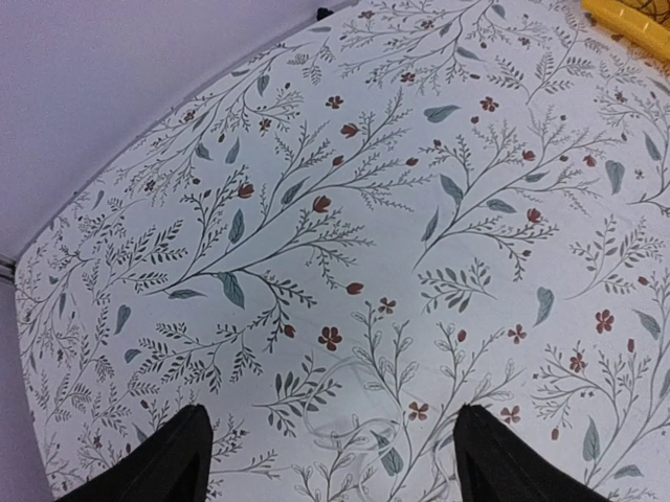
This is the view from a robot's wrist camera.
Q: distance between the surface at 299,113 and the surface at 331,185? A rough figure will do.
9 centimetres.
Length of the straight line joining the surface at 374,68 and the surface at 434,483? A rough figure will do.
36 centimetres.
From the camera's point of view, which is nearer: the surface at 434,483 or the surface at 331,185?
The surface at 434,483.
Compare the surface at 374,68 with the surface at 620,246: which one is closer to the camera?
The surface at 620,246.
is the camera less than 20 centimetres away from the surface at 430,46
(Y/N)
N.
